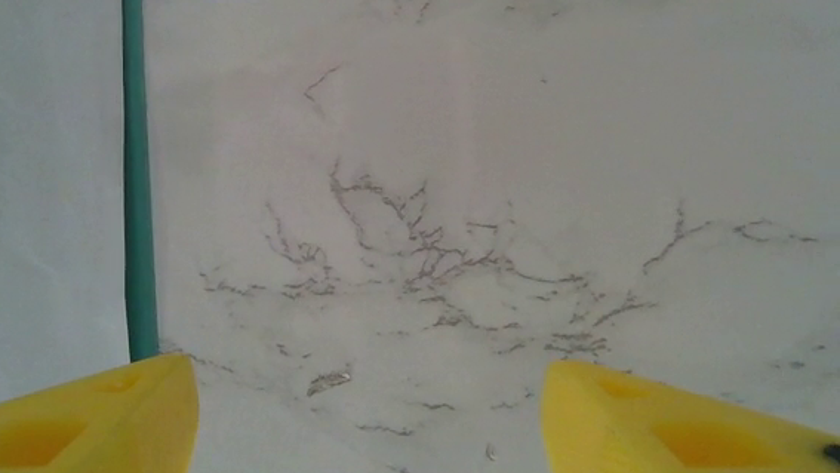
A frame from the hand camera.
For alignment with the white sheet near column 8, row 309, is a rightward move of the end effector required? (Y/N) N
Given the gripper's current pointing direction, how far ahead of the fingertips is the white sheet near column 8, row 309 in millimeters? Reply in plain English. Looking down the gripper's axis, the fingertips are behind the white sheet near column 8, row 309 by 104 millimetres.
